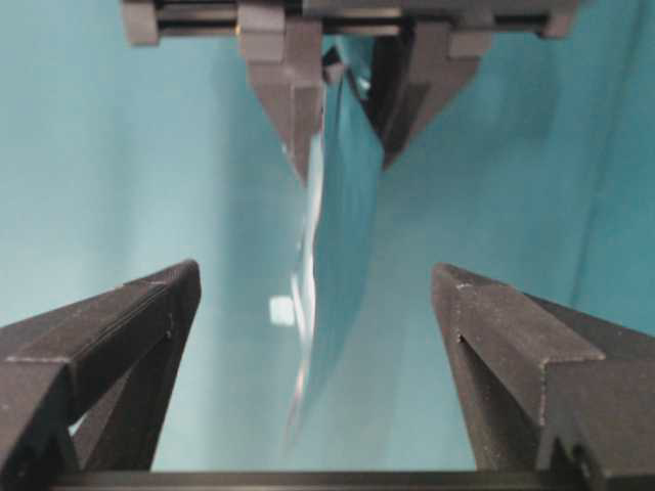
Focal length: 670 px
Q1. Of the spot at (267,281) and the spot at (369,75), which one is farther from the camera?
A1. The spot at (267,281) is farther.

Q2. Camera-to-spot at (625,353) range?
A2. Estimated at 9 cm.

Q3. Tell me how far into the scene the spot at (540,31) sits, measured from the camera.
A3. Somewhere near 24 cm.

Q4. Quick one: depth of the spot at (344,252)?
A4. 22 cm.

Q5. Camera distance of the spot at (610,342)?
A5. 10 cm or so.

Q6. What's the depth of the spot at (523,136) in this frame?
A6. That's 34 cm.

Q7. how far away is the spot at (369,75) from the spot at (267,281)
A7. They're about 12 cm apart.

